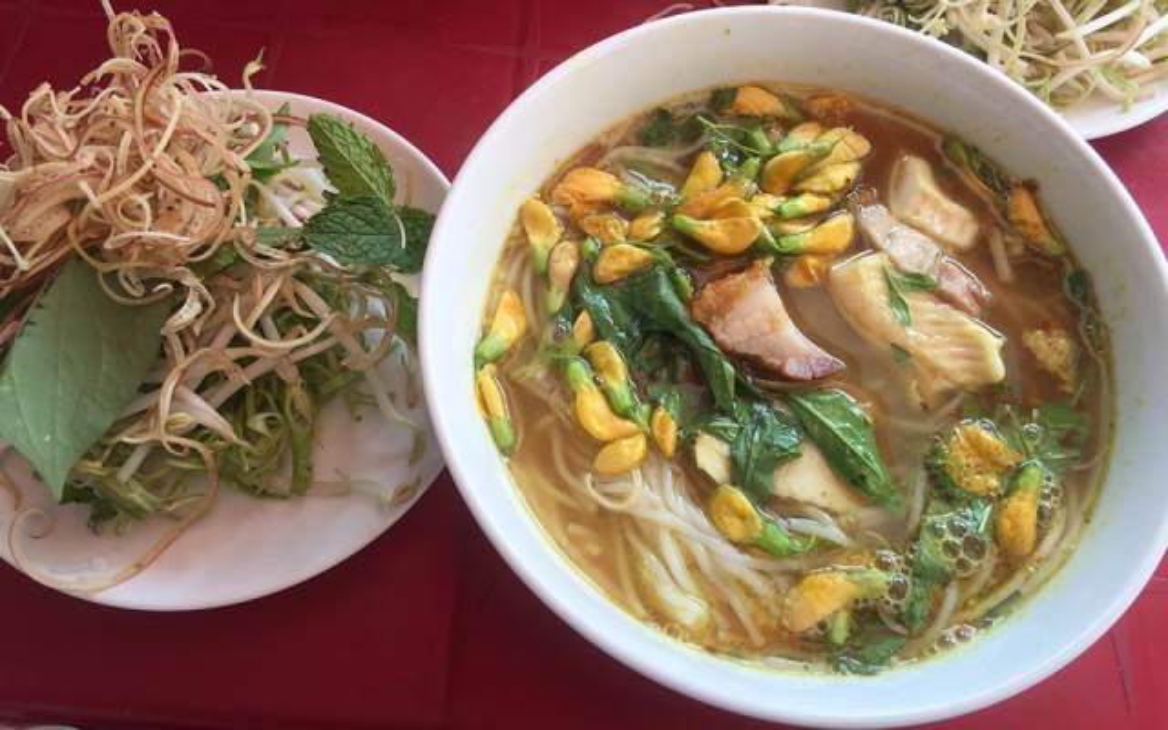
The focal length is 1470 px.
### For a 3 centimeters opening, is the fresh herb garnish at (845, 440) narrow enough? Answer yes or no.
Yes.

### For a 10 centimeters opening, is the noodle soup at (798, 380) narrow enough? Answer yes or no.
No.

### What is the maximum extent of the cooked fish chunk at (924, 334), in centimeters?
5.2 centimeters.

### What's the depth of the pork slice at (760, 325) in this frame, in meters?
0.377 meters.

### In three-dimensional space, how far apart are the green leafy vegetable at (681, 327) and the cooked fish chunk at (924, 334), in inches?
2.5 inches.

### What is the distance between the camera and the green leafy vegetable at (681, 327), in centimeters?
38.1 centimeters.

